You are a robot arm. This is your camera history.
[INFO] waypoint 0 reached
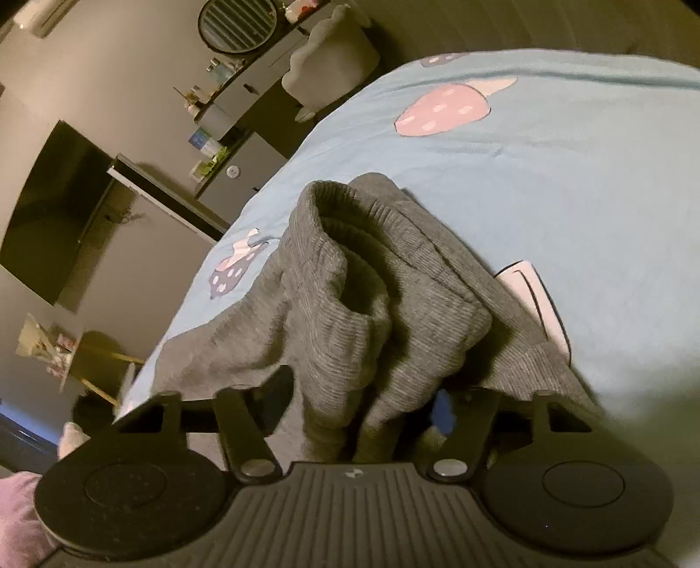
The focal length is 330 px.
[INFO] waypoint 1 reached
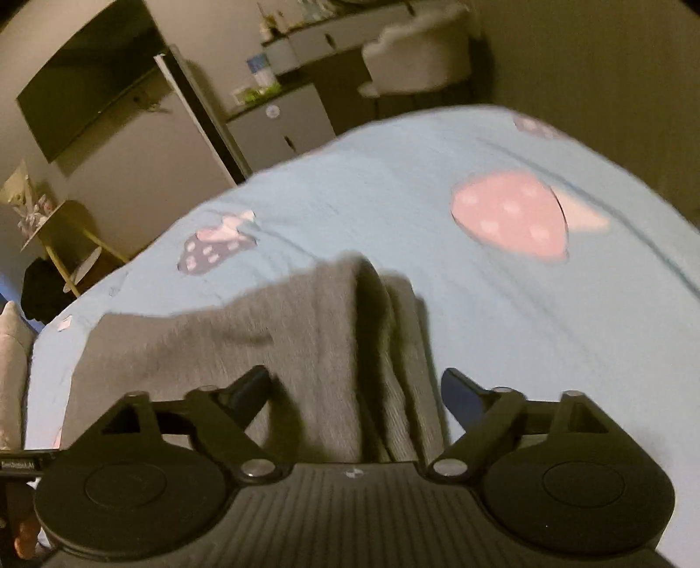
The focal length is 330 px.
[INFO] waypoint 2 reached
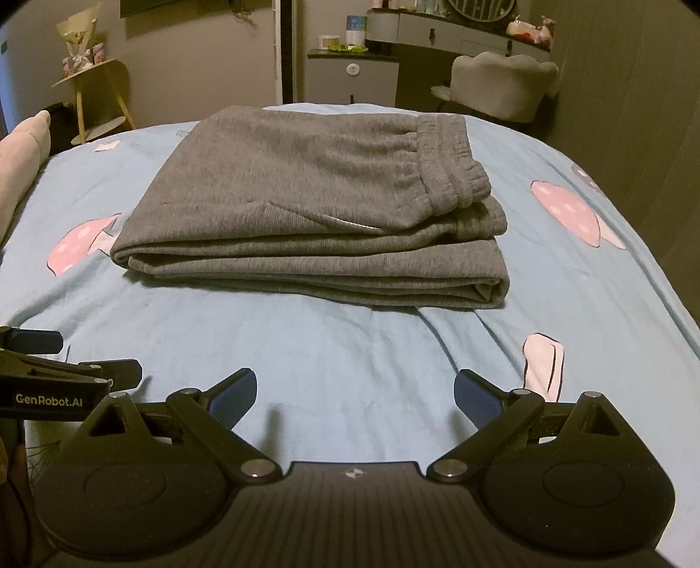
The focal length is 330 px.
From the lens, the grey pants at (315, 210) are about 8.7 in away.
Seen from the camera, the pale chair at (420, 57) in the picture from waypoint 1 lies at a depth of 37.2 in.
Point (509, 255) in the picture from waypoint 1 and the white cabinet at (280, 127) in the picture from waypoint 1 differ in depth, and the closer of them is point (509, 255) in the picture from waypoint 1.
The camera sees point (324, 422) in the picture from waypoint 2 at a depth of 7.2 in.
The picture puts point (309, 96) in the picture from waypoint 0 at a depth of 46.1 in.
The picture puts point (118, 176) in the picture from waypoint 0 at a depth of 48.5 in.
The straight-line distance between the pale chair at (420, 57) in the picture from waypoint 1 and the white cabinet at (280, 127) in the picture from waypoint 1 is 25.3 in.
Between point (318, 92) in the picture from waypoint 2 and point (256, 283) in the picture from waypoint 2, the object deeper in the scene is point (318, 92) in the picture from waypoint 2.
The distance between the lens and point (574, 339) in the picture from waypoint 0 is 5.4 in.
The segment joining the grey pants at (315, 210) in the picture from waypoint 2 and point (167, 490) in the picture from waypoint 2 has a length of 7.9 in.
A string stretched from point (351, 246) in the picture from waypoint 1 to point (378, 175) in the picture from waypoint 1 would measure 5.1 in.
